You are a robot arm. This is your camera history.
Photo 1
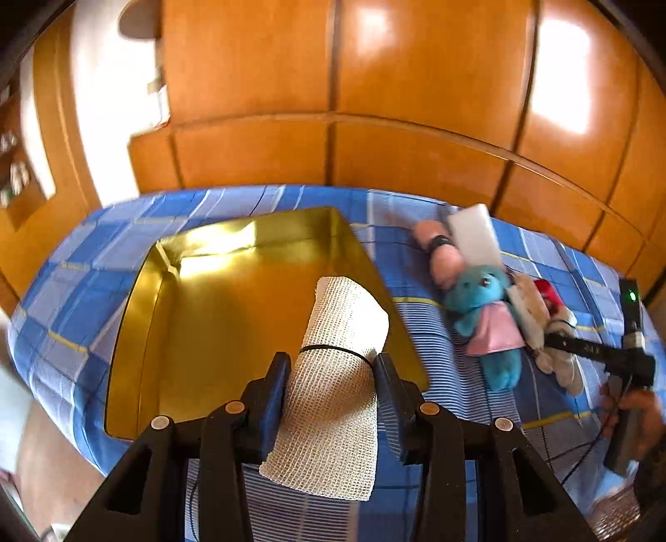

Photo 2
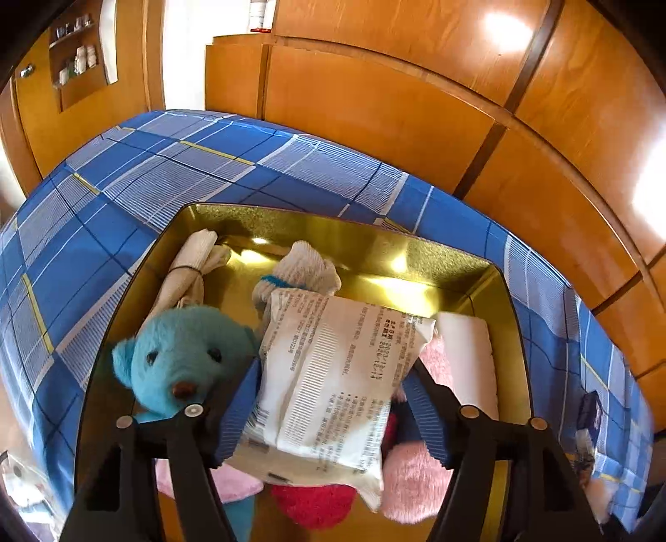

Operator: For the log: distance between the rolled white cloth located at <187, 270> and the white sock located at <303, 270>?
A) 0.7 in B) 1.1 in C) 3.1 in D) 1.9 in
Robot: C) 3.1 in
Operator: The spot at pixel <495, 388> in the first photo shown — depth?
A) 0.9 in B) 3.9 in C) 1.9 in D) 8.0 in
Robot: D) 8.0 in
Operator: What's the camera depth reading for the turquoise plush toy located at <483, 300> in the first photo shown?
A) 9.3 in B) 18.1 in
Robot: A) 9.3 in
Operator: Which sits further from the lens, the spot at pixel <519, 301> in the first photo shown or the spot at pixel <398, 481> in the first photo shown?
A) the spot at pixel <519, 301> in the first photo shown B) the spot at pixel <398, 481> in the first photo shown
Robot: A) the spot at pixel <519, 301> in the first photo shown
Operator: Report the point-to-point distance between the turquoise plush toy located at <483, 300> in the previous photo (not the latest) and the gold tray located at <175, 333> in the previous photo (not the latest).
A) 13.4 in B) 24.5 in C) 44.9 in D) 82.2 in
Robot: A) 13.4 in
